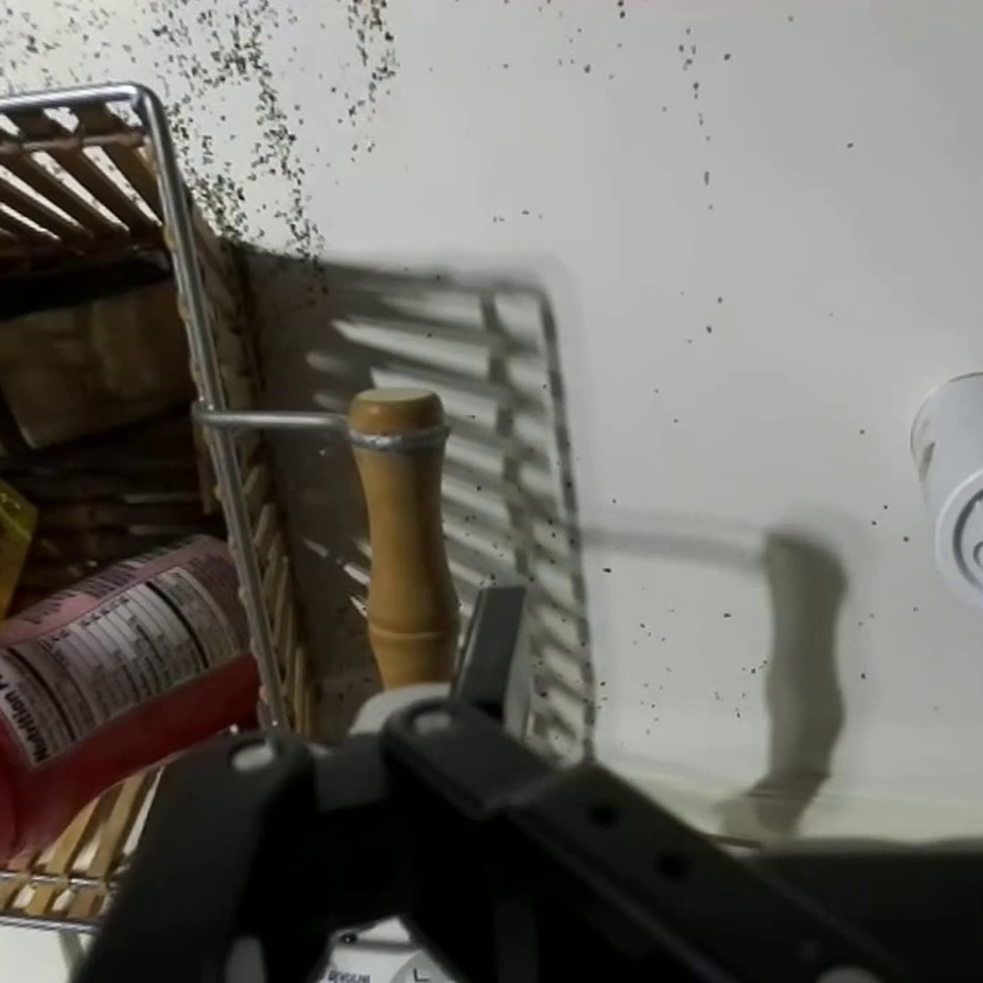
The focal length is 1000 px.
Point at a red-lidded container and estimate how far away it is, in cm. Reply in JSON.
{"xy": [22, 711], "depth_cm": 28.2}
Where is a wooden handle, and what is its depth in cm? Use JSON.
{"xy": [410, 602], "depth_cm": 23.1}
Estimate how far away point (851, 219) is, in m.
0.307
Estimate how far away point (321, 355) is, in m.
0.361
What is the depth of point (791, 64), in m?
0.296
